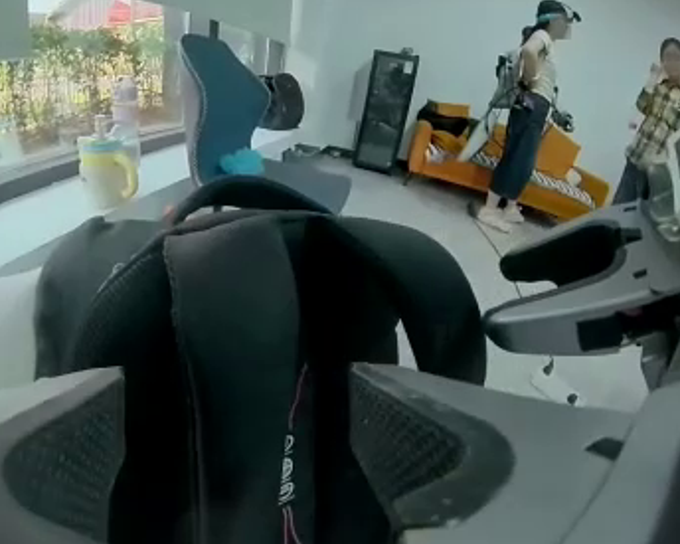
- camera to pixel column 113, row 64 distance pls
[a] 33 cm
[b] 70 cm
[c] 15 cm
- [b]
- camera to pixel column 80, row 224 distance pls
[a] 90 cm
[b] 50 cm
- [b]
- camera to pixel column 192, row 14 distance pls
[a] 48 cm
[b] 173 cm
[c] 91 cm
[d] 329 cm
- [c]
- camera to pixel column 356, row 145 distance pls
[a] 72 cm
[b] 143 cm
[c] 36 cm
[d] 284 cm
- [d]
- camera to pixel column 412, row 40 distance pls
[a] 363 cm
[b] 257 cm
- [b]
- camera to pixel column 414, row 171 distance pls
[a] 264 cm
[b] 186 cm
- [a]
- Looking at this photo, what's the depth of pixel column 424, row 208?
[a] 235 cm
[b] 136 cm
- [a]
